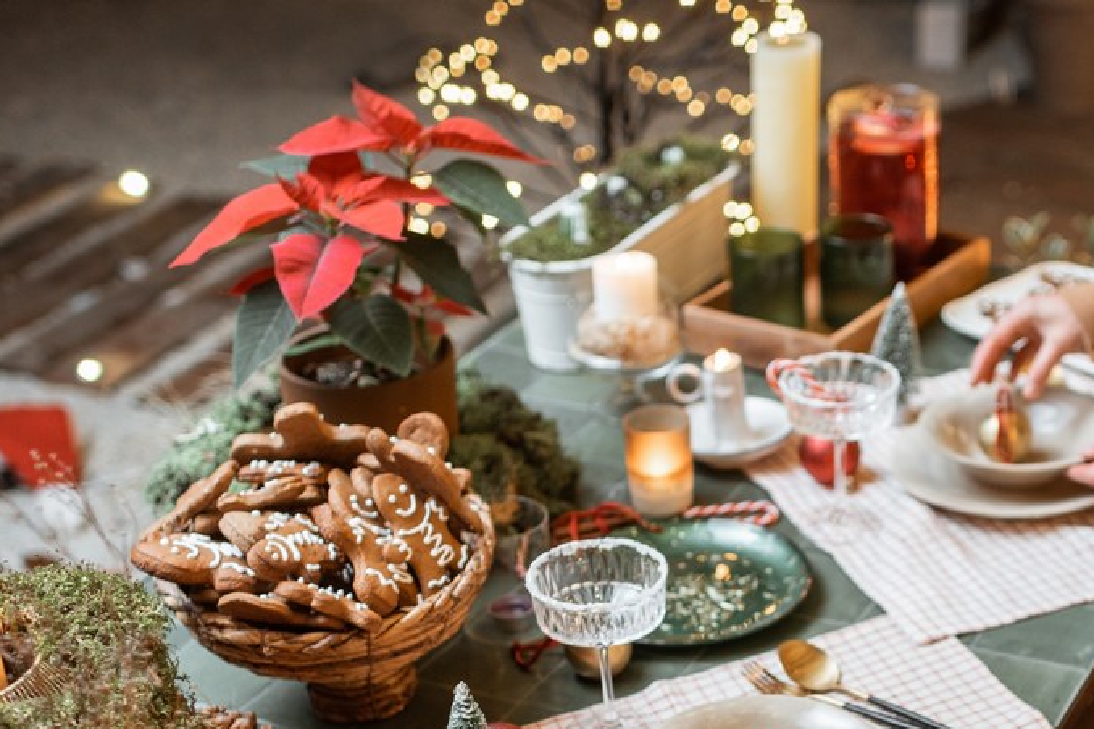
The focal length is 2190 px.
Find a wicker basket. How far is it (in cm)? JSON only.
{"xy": [347, 655], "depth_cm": 175.1}
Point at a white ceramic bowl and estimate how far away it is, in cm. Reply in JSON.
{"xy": [731, 726], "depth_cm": 179.7}
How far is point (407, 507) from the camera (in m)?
1.831
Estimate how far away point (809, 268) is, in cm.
266.9
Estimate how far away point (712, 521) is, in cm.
218.0
